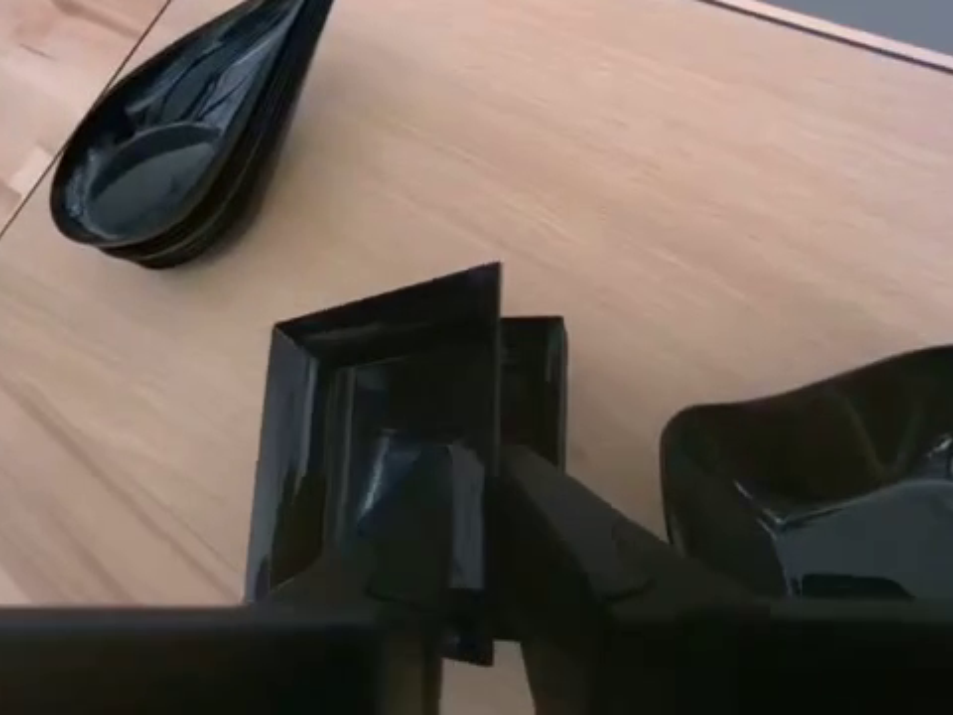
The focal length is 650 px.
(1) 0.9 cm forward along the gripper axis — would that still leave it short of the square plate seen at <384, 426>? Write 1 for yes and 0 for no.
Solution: 1
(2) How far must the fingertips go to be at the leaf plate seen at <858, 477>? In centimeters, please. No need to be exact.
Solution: around 6 cm
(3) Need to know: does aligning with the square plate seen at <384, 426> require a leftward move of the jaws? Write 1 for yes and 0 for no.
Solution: 1
